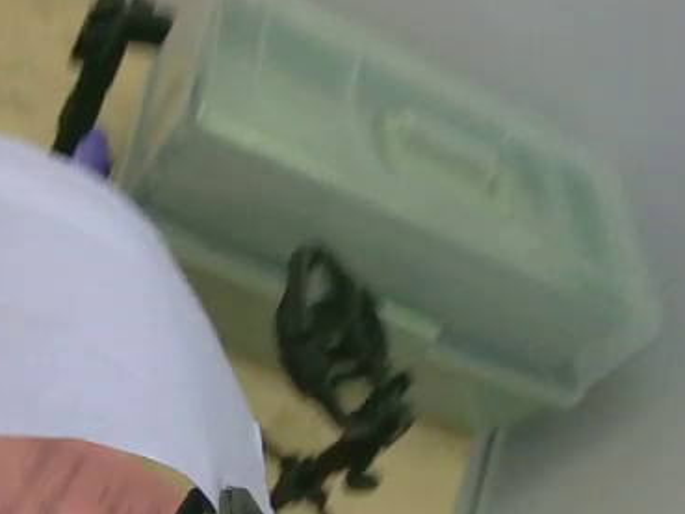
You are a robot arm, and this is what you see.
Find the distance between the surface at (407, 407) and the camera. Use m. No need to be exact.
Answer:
0.46 metres
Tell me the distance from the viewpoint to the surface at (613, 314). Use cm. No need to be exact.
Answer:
63 centimetres
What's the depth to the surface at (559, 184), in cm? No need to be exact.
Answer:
68 centimetres
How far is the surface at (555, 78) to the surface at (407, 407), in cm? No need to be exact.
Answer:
40 centimetres
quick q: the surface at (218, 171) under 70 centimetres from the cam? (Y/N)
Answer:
Y
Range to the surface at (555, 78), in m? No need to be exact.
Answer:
0.75 metres
